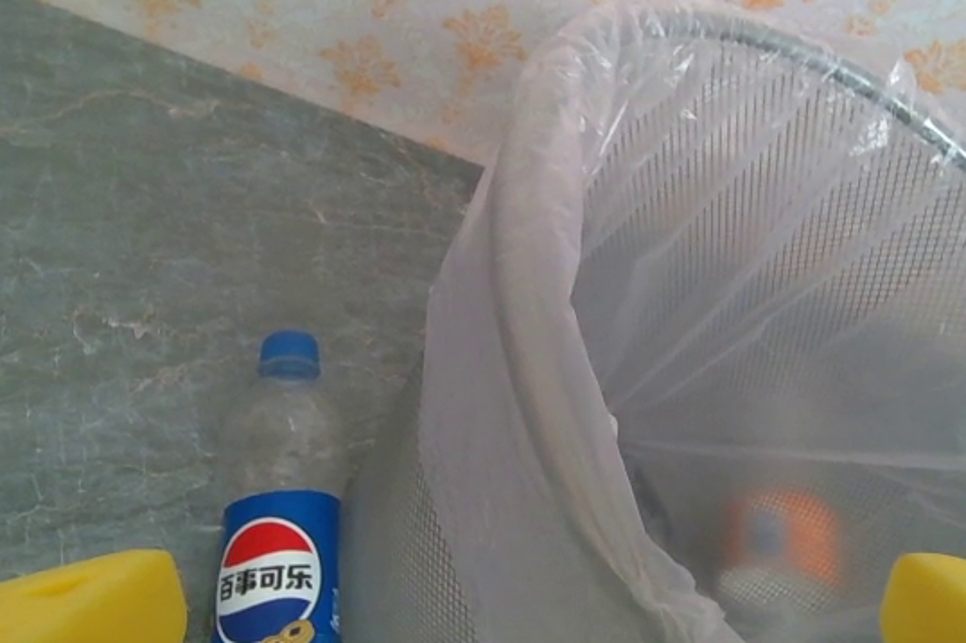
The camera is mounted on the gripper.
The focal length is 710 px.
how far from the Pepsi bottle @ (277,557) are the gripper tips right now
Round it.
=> 0.24 metres
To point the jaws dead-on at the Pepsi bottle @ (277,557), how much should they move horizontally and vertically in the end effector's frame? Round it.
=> left by 0.11 metres, down by 0.15 metres
